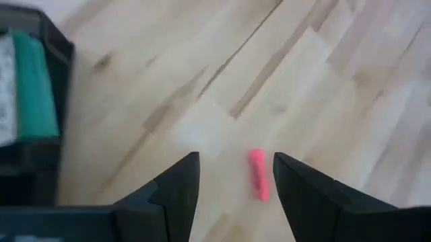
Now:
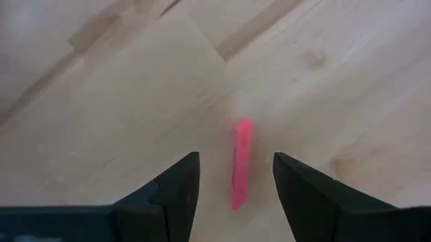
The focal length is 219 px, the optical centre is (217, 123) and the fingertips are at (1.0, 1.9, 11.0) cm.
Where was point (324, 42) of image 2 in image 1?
[283, 97]
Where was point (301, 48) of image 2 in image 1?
[272, 103]
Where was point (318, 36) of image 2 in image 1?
[280, 95]
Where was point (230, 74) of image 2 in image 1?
[240, 125]
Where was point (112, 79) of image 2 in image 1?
[173, 143]
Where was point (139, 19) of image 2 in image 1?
[185, 103]
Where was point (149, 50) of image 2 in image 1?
[193, 121]
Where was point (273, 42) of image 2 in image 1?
[258, 102]
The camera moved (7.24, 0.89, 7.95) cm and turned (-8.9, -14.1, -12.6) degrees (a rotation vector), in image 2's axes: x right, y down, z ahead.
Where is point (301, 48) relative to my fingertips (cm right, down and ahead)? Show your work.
Match in image 1: (272, 103)
Lens distortion: small
Corrected for the turn = (272, 103) rotated by (8.9, 14.1, 12.6) degrees = (344, 85)
Shift in x = 344 − 301 = 43 px
Pixels from centre = 344 − 217 = 127 px
Depth = (focal length × move right − pixels from centre × move ahead) / shift = (219 × 7.24 − 127 × 7.95) / 43 = (1585.56 − 1009.65) / 43 = 575.91 / 43 = 13.4 cm
Right of the camera = (x − centre x) × depth / focal length = (301 − 217) × 13.4 / 219 = 5.1 cm
Down from the camera = (y − centre y) × depth / focal length = (48 − 123) × 13.4 / 219 = -4.6 cm
From the fingertips = (right, down, depth) − fingertips = (5.1, -4.6, 13.4) − (1.0, 1.9, 11.0) = (4.1, -6.5, 2.4) cm
Between the fingers? no
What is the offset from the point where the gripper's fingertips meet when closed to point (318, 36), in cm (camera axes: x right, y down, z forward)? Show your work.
Match in image 1: (280, 95)
Lens distortion: small
Corrected for the turn = (280, 95) rotated by (8.9, 14.1, 12.6) degrees = (357, 77)
Shift in y = 77 − 36 = 41 px
Pixels from centre = 77 − 123 = -46 px
Depth = (focal length × move down − pixels from centre × move ahead) / shift = (219 × 0.89 − (-46) × 7.95) / 41 = (194.91 − (-365.7)) / 41 = 560.61 / 41 = 13.7 cm
Right of the camera = (x − centre x) × depth / focal length = (318 − 217) × 13.7 / 219 = 6.3 cm
Down from the camera = (y − centre y) × depth / focal length = (36 − 123) × 13.7 / 219 = -5.4 cm
From the fingertips = (right, down, depth) − fingertips = (6.3, -5.4, 13.7) − (1.0, 1.9, 11.0) = (5.3, -7.3, 2.7) cm
Between the fingers? no
